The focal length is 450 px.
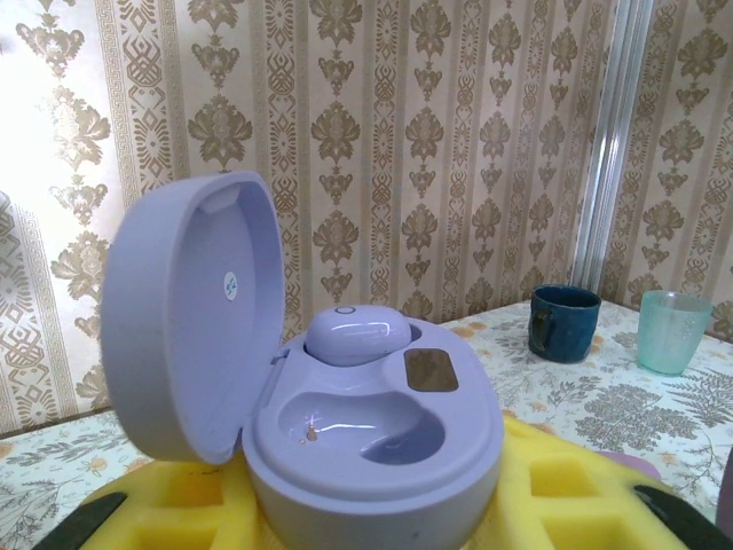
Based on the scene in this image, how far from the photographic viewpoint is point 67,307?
45.3 cm

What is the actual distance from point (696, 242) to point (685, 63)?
0.295 metres

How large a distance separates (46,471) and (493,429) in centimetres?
48.0

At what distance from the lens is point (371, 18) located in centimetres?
54.2

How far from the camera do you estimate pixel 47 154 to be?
0.412 meters

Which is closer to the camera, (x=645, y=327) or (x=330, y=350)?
(x=330, y=350)

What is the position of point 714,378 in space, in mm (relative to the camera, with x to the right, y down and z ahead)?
(453, 136, 582)

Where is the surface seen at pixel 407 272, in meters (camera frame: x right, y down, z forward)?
(0.056, -0.005, 0.683)

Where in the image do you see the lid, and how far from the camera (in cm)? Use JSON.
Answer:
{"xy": [189, 315], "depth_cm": 6.7}

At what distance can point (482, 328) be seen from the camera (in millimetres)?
714

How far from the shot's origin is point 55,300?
1.464 ft

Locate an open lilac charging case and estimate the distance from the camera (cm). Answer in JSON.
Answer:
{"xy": [378, 430], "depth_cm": 7.1}

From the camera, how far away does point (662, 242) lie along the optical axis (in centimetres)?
79.7

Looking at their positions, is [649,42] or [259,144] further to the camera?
[649,42]

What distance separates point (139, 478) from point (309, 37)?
0.540 metres

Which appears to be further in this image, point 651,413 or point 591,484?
point 651,413

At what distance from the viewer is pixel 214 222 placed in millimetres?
77

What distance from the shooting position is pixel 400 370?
78 millimetres

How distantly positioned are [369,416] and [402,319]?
0.079 feet
